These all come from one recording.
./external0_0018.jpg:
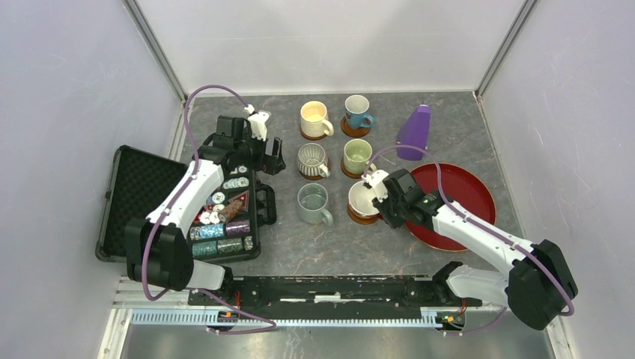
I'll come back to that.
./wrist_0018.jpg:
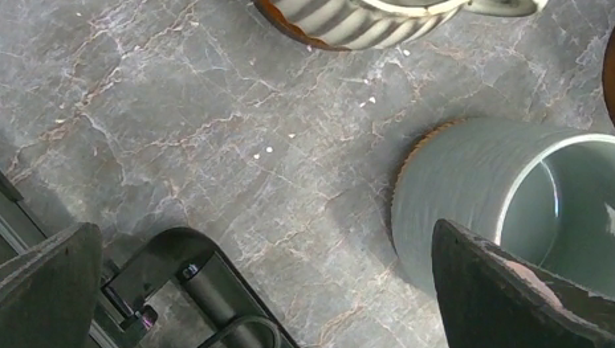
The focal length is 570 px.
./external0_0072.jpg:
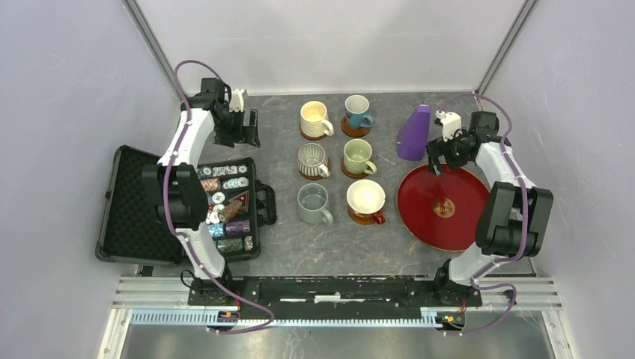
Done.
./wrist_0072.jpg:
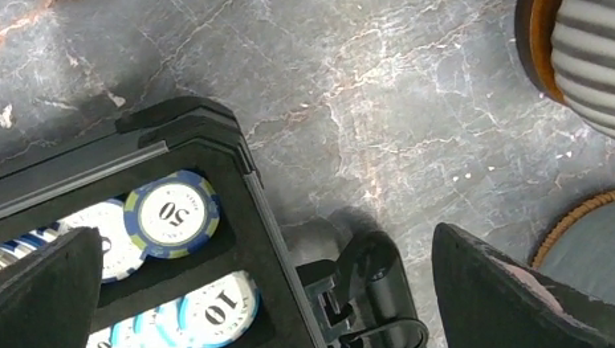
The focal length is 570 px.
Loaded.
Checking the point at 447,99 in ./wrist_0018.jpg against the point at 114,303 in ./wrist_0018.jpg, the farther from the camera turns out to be the point at 447,99 in ./wrist_0018.jpg.
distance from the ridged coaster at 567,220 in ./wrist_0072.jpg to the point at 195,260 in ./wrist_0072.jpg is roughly 8.7 inches
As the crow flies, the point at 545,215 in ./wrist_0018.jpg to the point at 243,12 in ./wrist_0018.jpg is 7.8 inches.
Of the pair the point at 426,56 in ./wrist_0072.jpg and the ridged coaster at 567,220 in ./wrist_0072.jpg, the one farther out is the ridged coaster at 567,220 in ./wrist_0072.jpg.
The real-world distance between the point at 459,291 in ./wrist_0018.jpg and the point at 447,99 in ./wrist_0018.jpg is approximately 8.0 inches.
